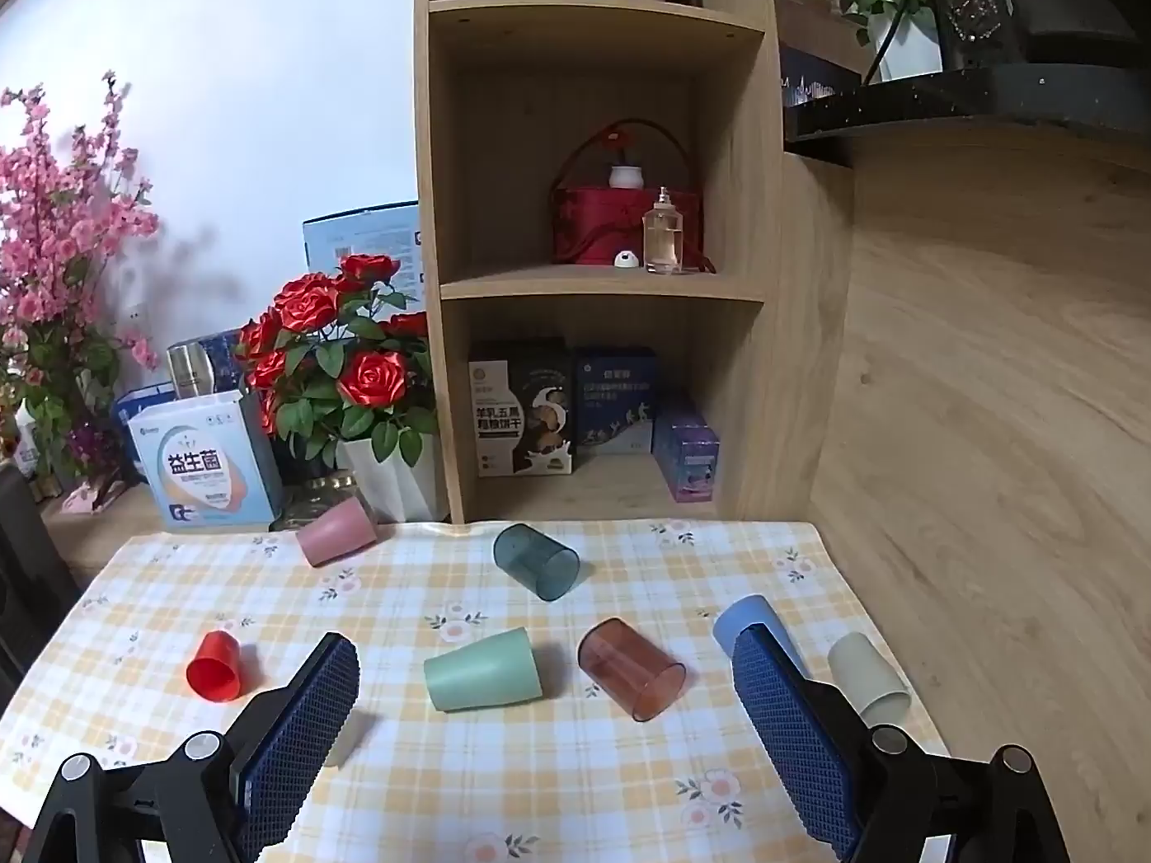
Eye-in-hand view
**Question:** Would shoving the white flowerpot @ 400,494 rightward bring it closer to the middle of the picture?
**Answer:** Yes

**Question:** If the lens is focused on the white flowerpot, should I tell the photographer to turn the focus farther or nearer to sharpen the brown cup @ 620,661?
**Answer:** Nearer

**Question:** In top-left-origin pixel coordinates, is the y of the white flowerpot minus the y of the brown cup @ 620,661 negative or positive?
**Answer:** Negative

**Question:** For the white flowerpot and the brown cup @ 620,661 to be equally far from the camera by moving only the brown cup @ 620,661, should the brown cup @ 620,661 go toward the camera or away from the camera?
**Answer:** Away from the camera

**Question:** Cropping in from just one edge, from which edge, bottom or top, would the green cup @ 491,672 survive longer than the white flowerpot?
**Answer:** Top

**Question:** Which piece, right or left, would the white flowerpot land in if the picture were sliced top to bottom at a point between the brown cup @ 620,661 and the white flowerpot?
**Answer:** Left

